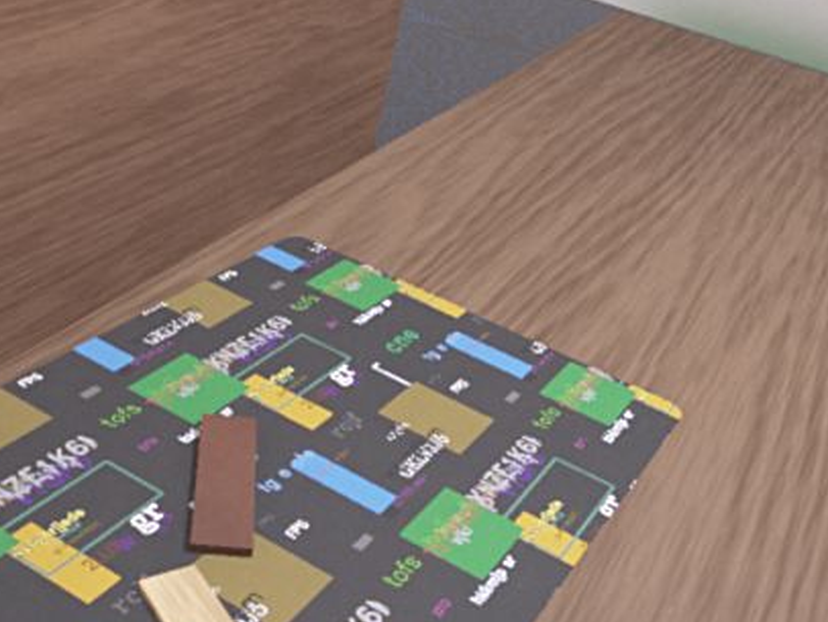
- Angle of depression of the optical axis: 29 deg
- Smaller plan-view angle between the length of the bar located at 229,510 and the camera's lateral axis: 84 deg
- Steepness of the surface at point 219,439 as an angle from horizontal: 0 deg
